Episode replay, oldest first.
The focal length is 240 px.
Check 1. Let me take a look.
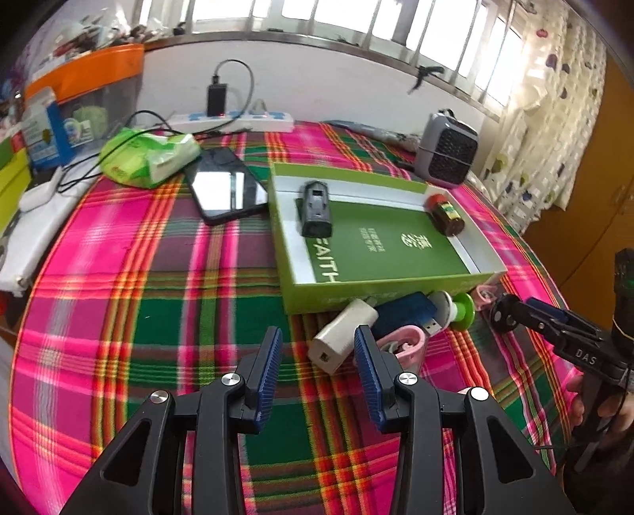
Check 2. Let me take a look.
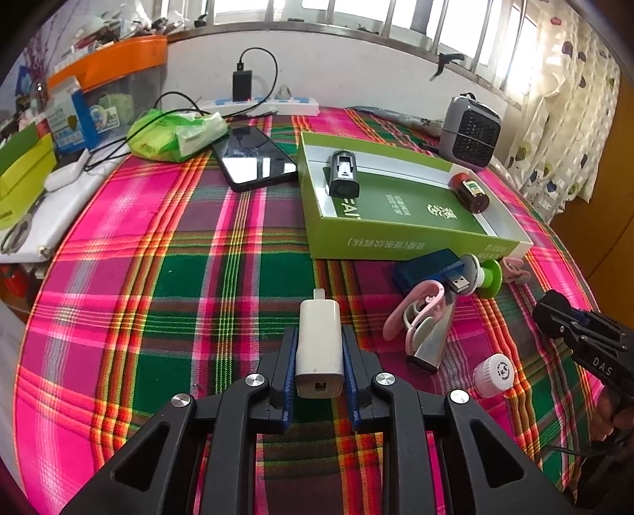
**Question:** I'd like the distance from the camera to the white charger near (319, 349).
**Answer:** About 98 mm

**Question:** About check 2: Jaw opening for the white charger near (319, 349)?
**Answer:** About 19 mm

